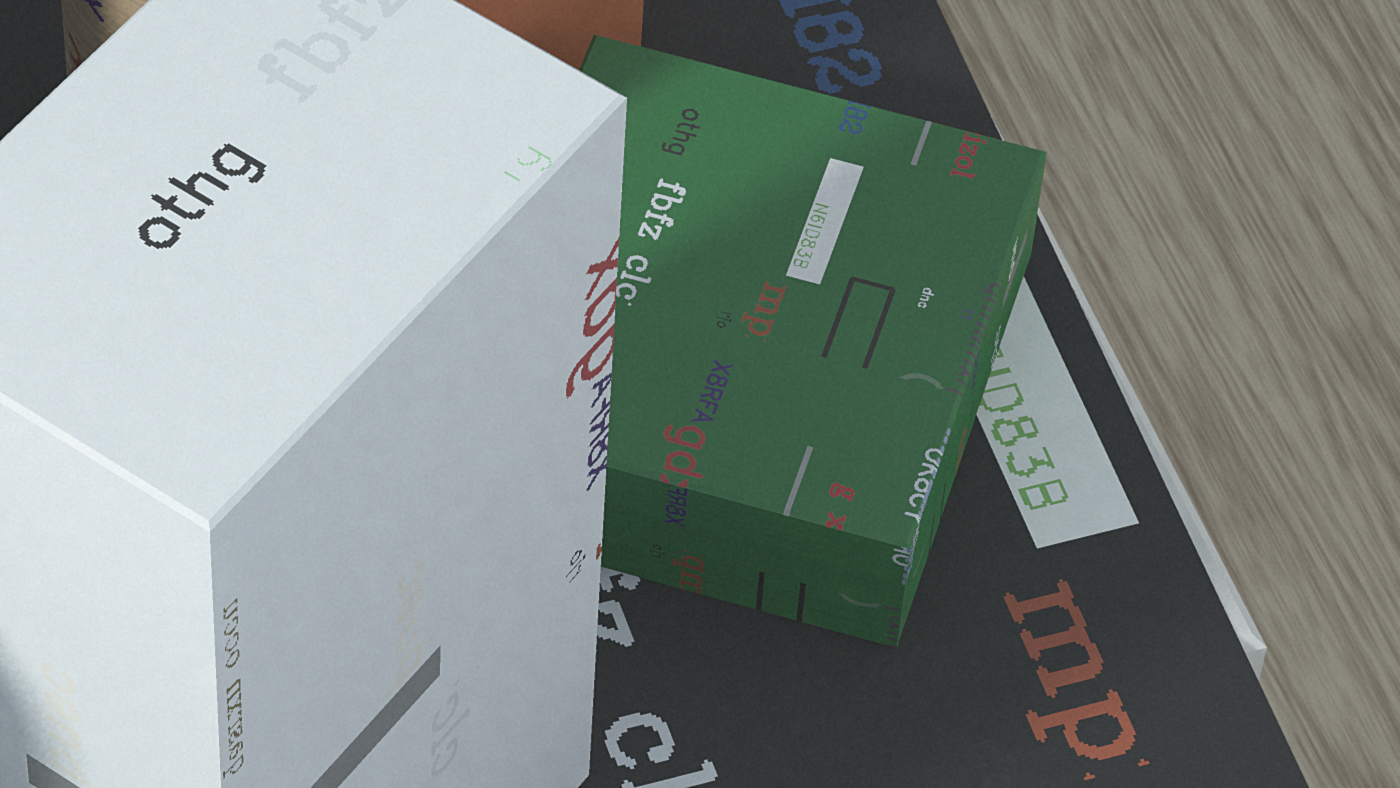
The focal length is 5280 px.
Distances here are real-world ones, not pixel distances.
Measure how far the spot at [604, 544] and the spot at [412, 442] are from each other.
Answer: ~15.3 centimetres.
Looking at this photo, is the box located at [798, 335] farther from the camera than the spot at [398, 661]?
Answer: Yes.
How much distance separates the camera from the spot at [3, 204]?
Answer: ~67.4 centimetres.
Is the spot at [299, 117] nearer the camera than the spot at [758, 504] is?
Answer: Yes.
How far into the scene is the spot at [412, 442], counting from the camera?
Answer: ~68.7 centimetres.
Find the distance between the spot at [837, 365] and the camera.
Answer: ~83.4 centimetres.
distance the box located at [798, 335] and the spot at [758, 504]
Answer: ~3.4 centimetres.
